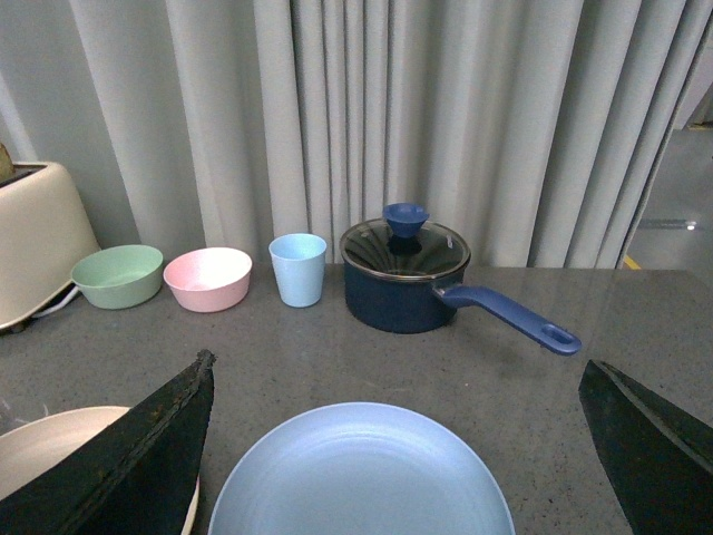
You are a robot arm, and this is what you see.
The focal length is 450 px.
From where the picture was taken, the spot at pixel x=248, y=133 is about 62.5 centimeters away.
The photo places the spot at pixel x=8, y=352 at a depth of 52.1 centimeters.
The z-distance from the camera to the spot at pixel x=552, y=98 is 57.3 centimeters.
The estimated depth of the spot at pixel x=315, y=310 from the camera is 60.2 centimeters.
From the viewpoint of this photo, the spot at pixel x=222, y=301 is 58.9 centimeters away.
The spot at pixel x=534, y=196 sits 66.1 centimeters from the camera.
The depth of the spot at pixel x=119, y=256 is 66.2 centimeters.
